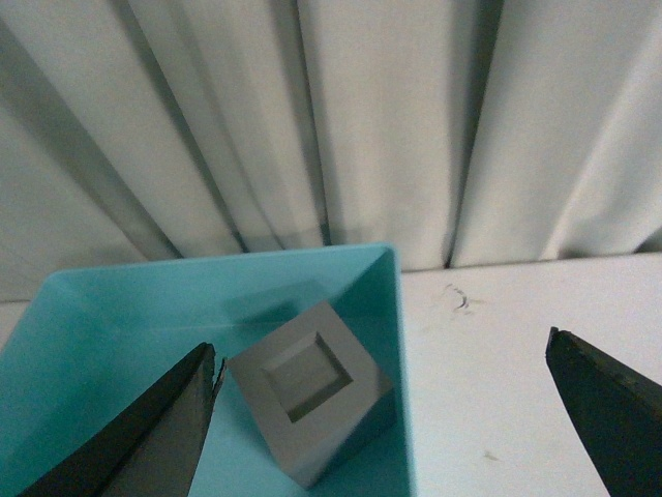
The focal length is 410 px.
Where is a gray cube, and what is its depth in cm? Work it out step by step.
Position in the image: (321, 399)
Opposite edges: (274, 330), (354, 453)
Size in pixels = √((354 - 274)² + (453 - 330)²) = 147 px
Physical size ≈ 11.1 cm
Depth = focal length · physical size / size in pixels = 410 · 11.1 / 147 = 31.0 cm
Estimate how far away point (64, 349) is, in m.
0.381
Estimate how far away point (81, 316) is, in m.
0.402
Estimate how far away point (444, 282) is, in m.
0.428
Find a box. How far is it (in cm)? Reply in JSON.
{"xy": [101, 330], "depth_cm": 42.6}
